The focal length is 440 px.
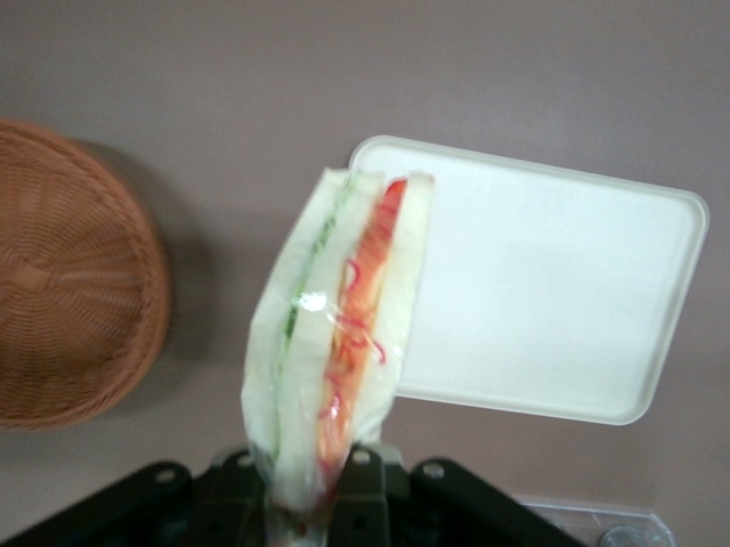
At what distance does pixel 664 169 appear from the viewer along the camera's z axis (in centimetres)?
45.7

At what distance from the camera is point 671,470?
20.76 inches

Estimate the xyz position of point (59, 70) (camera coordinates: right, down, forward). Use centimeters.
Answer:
(-29.4, -20.0, 42.0)

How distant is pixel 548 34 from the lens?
1.404 ft

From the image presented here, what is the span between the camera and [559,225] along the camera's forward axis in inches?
18.25

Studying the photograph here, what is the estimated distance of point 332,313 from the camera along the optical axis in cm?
13.5

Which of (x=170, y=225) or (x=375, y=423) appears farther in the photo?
(x=170, y=225)

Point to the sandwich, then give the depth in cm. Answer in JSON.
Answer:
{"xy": [339, 331], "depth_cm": 13.3}

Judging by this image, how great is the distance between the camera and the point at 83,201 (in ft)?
1.415

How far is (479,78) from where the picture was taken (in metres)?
0.434

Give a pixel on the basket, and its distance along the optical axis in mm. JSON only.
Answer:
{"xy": [69, 309], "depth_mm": 452}

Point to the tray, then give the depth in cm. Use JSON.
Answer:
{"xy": [548, 286], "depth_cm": 47.6}

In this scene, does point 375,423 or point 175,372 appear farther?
point 175,372

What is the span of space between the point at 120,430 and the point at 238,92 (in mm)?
389

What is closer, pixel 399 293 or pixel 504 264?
pixel 399 293

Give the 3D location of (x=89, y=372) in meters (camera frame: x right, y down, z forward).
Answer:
(-0.295, 0.098, 0.466)

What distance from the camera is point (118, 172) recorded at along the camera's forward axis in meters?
0.440

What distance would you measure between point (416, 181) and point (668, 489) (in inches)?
22.62

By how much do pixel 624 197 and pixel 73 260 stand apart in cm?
56.9

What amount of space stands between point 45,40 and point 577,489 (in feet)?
2.433
